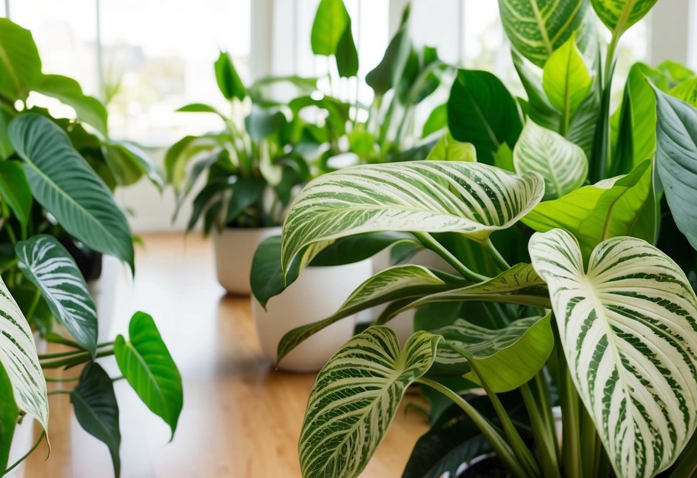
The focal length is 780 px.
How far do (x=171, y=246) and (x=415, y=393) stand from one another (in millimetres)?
3404

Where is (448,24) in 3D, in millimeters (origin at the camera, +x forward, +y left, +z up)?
(3877, -500, 1069)

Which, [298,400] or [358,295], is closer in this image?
[358,295]

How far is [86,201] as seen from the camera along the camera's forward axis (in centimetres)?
127

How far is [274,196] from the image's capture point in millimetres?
3252

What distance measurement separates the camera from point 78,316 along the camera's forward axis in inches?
38.1

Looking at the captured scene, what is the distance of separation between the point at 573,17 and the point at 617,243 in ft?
1.36

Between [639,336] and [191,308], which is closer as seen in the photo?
[639,336]

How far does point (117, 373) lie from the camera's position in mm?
2398

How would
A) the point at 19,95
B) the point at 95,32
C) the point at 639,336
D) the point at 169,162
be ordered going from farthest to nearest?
the point at 95,32 > the point at 169,162 > the point at 19,95 > the point at 639,336

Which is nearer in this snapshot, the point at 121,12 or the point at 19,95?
the point at 19,95

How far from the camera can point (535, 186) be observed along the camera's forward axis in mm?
660

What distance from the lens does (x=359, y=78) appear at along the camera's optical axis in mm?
4362

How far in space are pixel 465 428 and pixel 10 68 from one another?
3.51 ft

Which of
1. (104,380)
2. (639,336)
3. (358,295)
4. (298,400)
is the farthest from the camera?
(298,400)

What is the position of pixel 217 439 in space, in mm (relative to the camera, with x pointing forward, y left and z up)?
(1922, 319, -487)

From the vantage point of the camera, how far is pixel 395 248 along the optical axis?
1.45 m

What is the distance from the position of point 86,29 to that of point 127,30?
30 centimetres

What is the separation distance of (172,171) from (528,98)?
249 cm

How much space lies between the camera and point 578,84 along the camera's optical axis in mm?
931

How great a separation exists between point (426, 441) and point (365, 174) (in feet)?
1.56

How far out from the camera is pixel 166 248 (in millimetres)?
5235

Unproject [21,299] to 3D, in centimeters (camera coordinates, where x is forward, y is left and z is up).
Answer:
(154, 64, -12)
